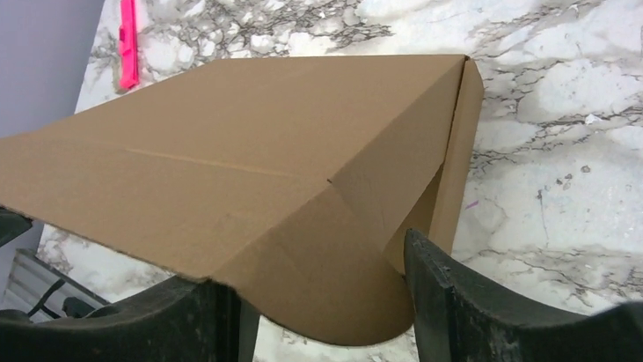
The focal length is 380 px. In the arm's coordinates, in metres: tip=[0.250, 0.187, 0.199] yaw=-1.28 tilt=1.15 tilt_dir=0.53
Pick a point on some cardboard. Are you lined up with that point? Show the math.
Cardboard: pixel (253, 173)
Going straight down, the gripper lands at: (334, 237)
Error right in the picture ≈ -0.021 m
Error up in the picture ≈ 0.023 m
Picture right, in the arm's axes = (cos(yaw), sin(yaw)) = (cos(-1.28), sin(-1.28)) = (0.287, -0.958)
Picture up, in the arm's axes = (-sin(yaw), cos(yaw)) = (0.958, 0.287)
Move = error right · picture right + error up · picture up = -0.021 · (0.287, -0.958) + 0.023 · (0.958, 0.287) = (0.016, 0.027) m
New position = tip + move = (0.250, 0.187) + (0.016, 0.027) = (0.266, 0.214) m
Distance to move = √(0.016² + 0.027²) = 0.031 m
Lined up (within 0.02 m)? 0.031 ≥ 0.02, so no
